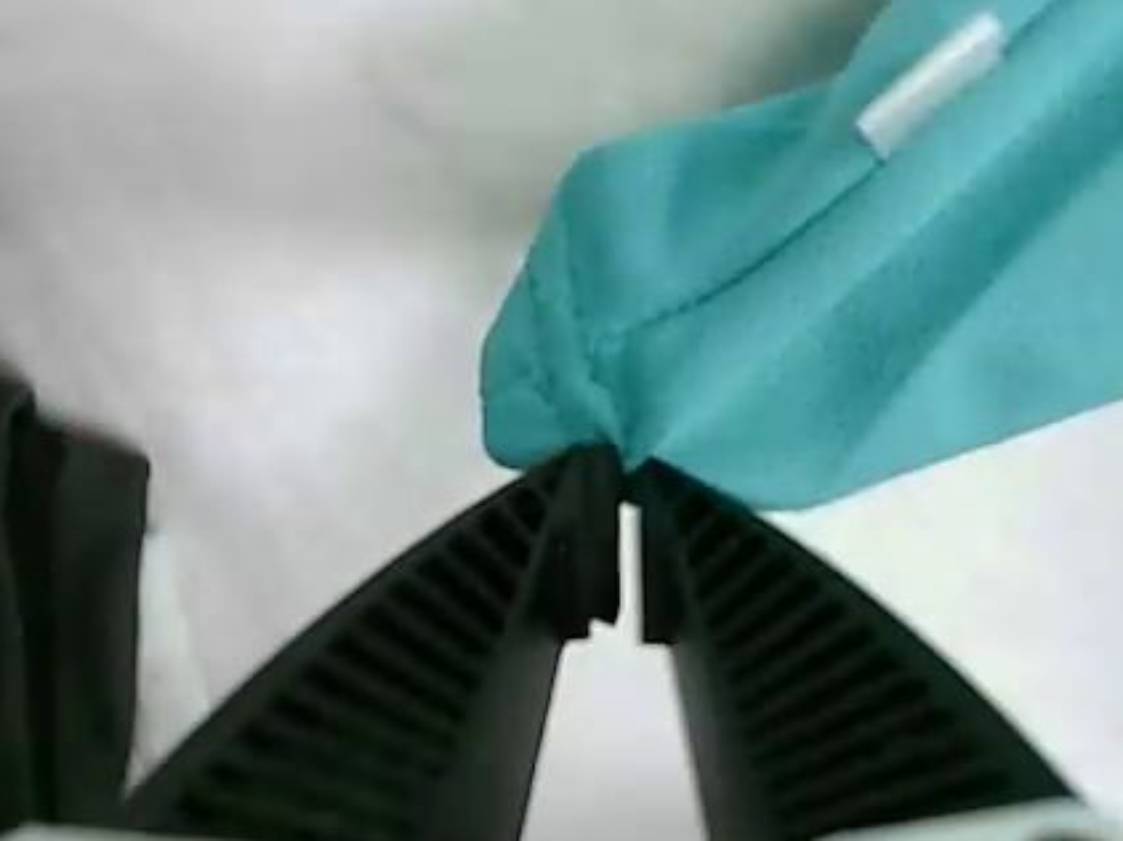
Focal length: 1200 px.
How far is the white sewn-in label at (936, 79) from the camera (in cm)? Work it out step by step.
Physical span ≈ 2.0 cm
Edge pixels: (866, 140), (1002, 24)
Apparent span = √((1002 − 866)² + (140 − 24)²) = 179 px
Depth = focal length × physical span ÷ apparent span = 1200 × 2.0 ÷ 179 = 13.4 cm
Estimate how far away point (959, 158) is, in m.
0.142
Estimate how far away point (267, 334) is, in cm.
16.7
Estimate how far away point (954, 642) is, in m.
0.203
